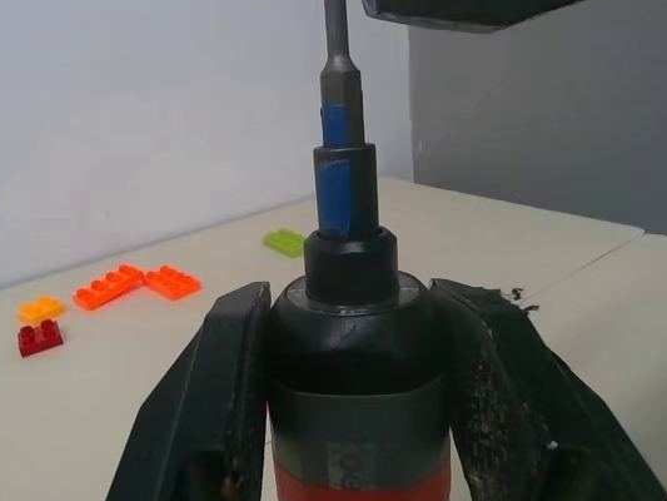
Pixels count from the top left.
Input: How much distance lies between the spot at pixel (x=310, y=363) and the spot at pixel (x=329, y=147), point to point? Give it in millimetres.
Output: 35 mm.
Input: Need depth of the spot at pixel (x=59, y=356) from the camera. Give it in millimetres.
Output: 380 mm.
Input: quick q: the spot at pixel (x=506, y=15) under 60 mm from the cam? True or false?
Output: False.
